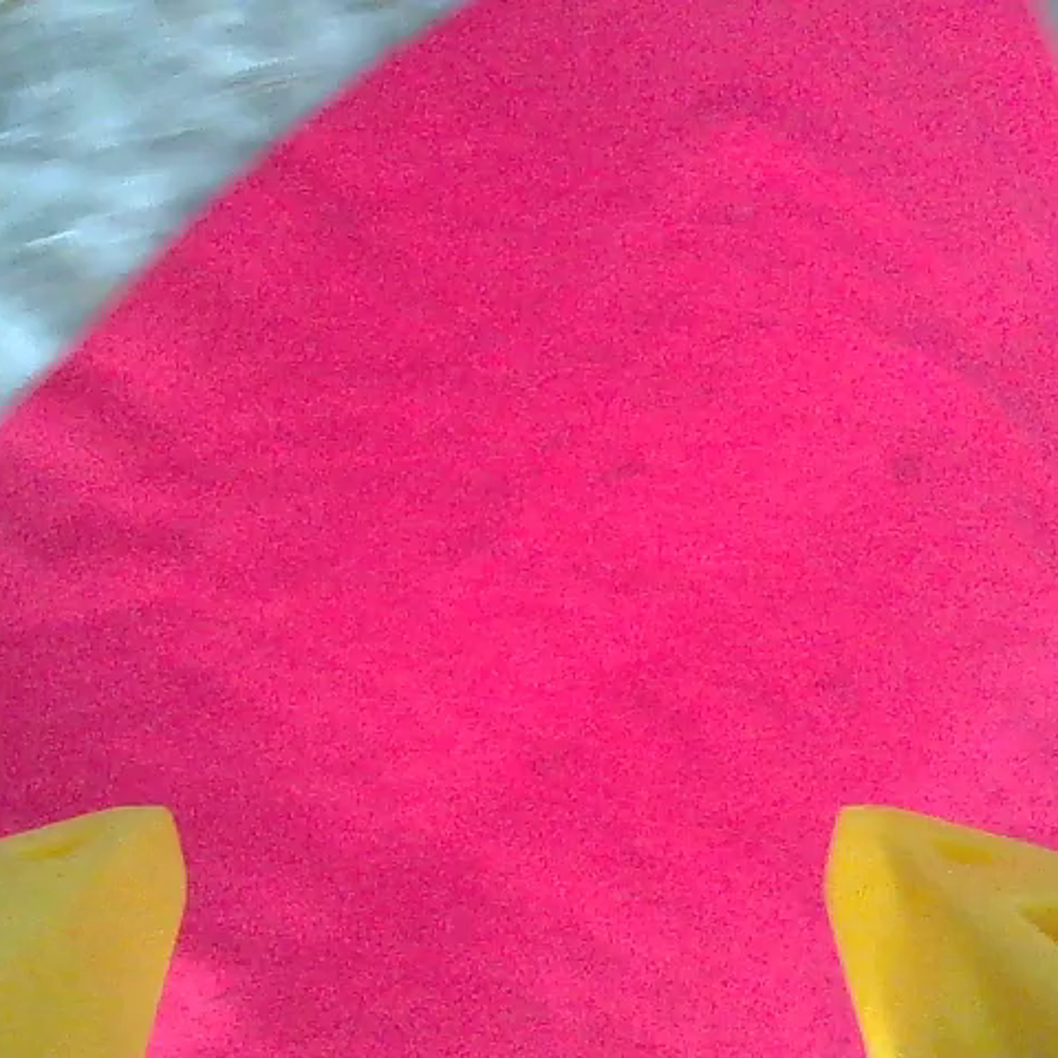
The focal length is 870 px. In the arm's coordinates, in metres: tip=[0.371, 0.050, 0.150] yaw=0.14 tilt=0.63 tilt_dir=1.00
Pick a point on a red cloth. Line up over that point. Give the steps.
Red cloth: pixel (640, 457)
Spot straight below the gripper: (272, 682)
Error right in the image ~ 0.106 m
Error up in the image ~ 0.060 m
Image right, in the arm's axes = (cos(yaw), sin(yaw)) = (cos(0.14), sin(0.14)) = (0.990, 0.140)
Image up, in the arm's axes = (-sin(yaw), cos(yaw)) = (-0.140, 0.990)
Move = error right * image right + error up * image up = 0.106 * (0.990, 0.140) + 0.060 * (-0.140, 0.990) = (0.097, 0.074) m
New position = tip + move = (0.371, 0.050) + (0.097, 0.074) = (0.468, 0.124) m
Length of the move = sqrt(0.097**2 + 0.074**2) = 0.122 m
Lined up already (within 0.02 m)? 0.122 >= 0.02, so no
